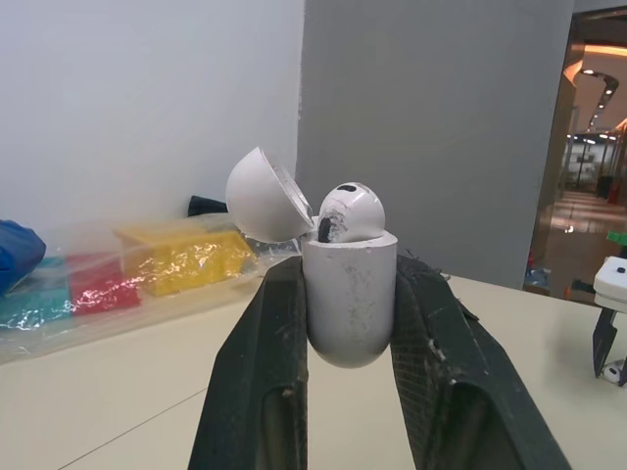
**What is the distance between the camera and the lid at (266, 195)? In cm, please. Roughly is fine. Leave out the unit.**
8

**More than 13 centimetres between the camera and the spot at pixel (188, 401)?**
yes

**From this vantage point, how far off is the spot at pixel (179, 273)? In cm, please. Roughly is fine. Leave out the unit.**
46

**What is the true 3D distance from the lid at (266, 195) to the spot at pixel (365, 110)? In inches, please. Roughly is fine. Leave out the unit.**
34

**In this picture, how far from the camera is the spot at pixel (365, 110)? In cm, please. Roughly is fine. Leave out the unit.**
88

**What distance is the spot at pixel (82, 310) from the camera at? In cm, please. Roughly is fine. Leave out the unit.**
39

